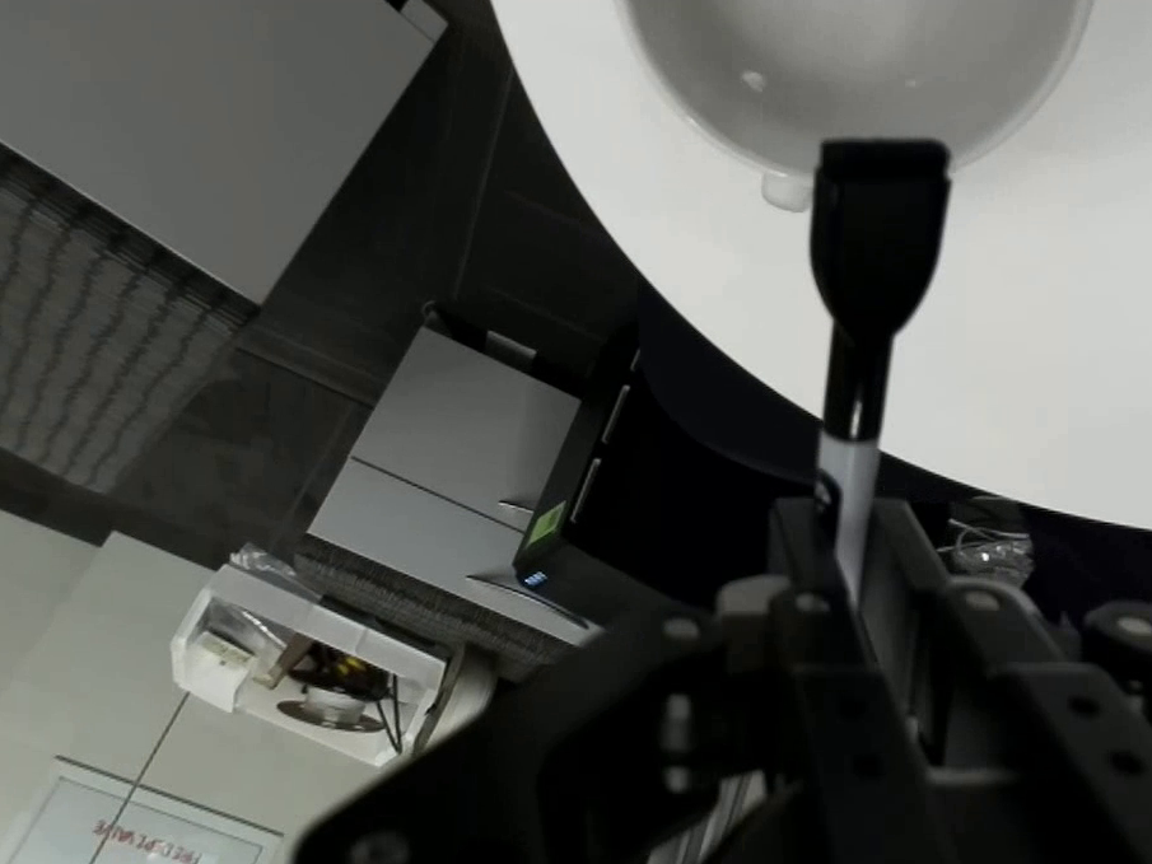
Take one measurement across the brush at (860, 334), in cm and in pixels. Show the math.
True size: about 6.3 cm
Opposite edges: (834, 518), (888, 140)
Size in pixels = sqrt((888 - 834)^2 + (518 - 140)^2) = 382 px
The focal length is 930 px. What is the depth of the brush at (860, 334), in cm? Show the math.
Depth = focal length * true size / size in pixels = 930 * 6.3 / 382 = 15.3 cm
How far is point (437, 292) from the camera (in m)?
1.807
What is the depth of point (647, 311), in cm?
100.9
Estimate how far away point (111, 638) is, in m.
3.810
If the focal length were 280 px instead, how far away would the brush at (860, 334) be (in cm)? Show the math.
Depth = focal length * true size / size in pixels = 280 * 6.3 / 382 = 4.6 cm
